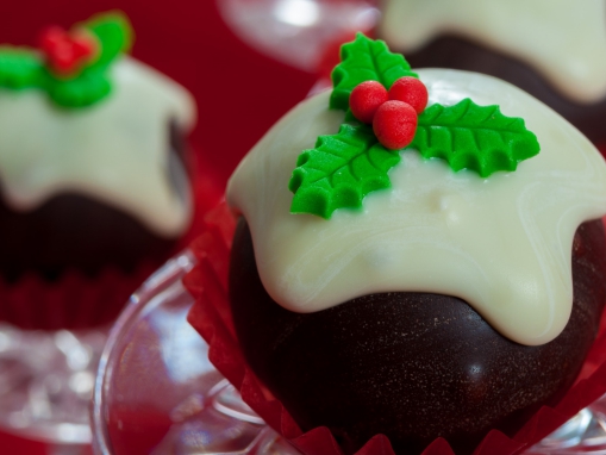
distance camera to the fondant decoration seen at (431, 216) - 156 millimeters
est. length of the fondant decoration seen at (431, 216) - 43 millimeters
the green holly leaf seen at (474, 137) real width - 7 millimeters
